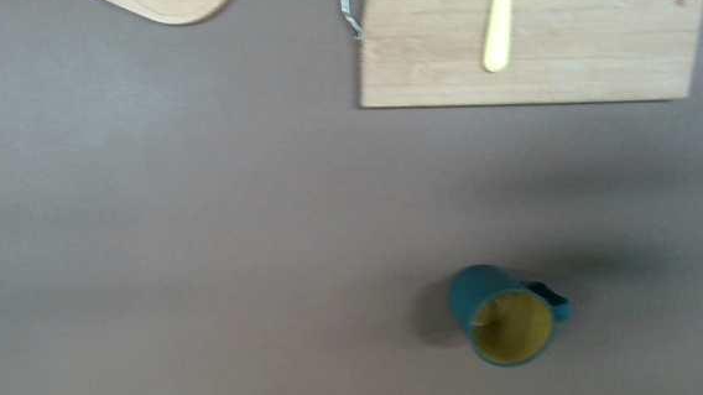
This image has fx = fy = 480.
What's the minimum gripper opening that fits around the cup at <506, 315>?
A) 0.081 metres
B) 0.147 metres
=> A
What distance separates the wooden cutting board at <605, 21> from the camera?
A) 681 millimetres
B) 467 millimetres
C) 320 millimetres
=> B
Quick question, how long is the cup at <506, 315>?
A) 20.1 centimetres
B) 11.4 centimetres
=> B
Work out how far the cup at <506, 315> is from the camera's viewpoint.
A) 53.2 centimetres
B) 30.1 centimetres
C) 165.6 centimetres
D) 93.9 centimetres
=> A
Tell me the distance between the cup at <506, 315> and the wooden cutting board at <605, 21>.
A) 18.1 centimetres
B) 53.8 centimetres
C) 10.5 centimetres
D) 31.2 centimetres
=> D
